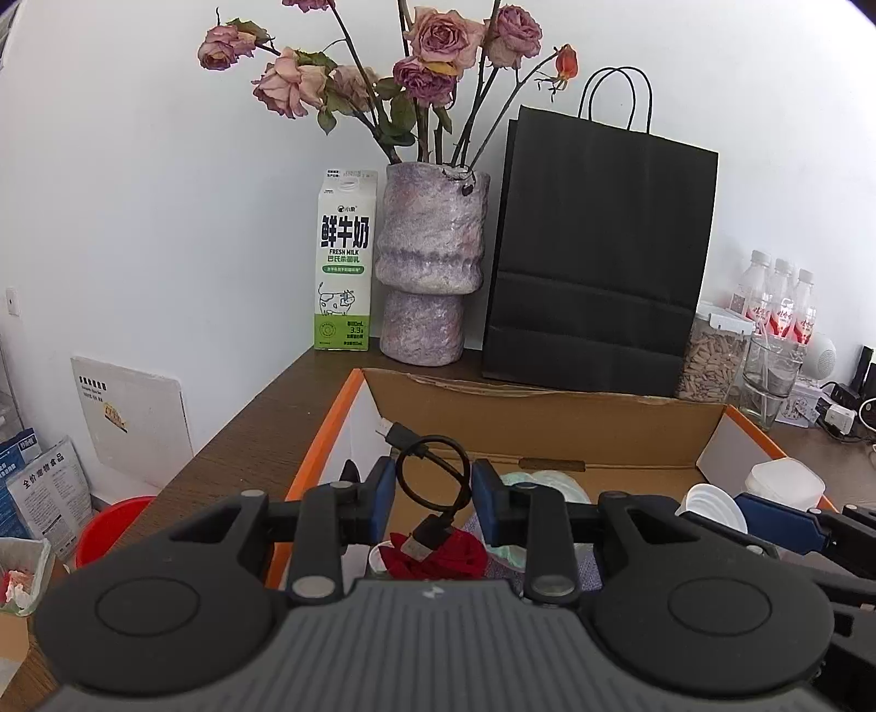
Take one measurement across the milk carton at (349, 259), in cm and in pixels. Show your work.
Actual size ≈ 6.9 cm
Opposite edges: (316, 258), (372, 261)
Apparent size = √((372 - 316)² + (261 - 258)²) = 56 px
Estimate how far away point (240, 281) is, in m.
0.611
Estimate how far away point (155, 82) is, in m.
0.486
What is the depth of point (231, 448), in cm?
30.4
